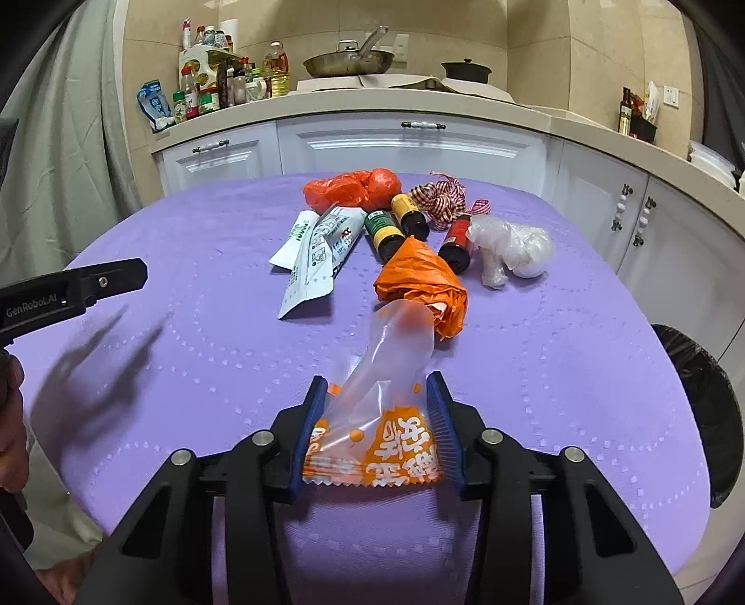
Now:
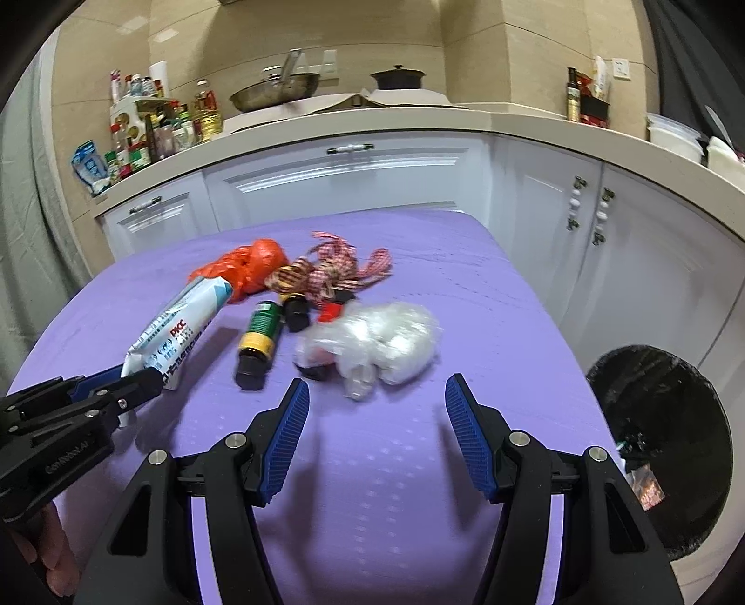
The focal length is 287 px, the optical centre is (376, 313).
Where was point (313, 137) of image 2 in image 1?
[389, 109]
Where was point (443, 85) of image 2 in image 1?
[504, 85]
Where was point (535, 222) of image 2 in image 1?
[581, 221]
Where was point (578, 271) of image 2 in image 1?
[617, 269]
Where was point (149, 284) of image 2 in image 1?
[231, 203]
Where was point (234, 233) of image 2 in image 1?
[320, 175]
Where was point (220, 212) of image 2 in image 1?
[287, 164]
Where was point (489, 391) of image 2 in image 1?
[584, 301]
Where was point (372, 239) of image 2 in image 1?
hidden
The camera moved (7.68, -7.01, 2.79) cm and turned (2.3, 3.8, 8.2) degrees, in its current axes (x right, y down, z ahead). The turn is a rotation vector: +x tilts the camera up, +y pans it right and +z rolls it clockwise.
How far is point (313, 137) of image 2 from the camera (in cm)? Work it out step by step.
Match in image 1: (389, 109)
Lens distortion: too large to triangulate
Depth ≈ 60.2 cm
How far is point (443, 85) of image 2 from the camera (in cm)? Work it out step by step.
Match in image 1: (504, 85)
Lens distortion: too large to triangulate
Depth ≈ 98.4 cm
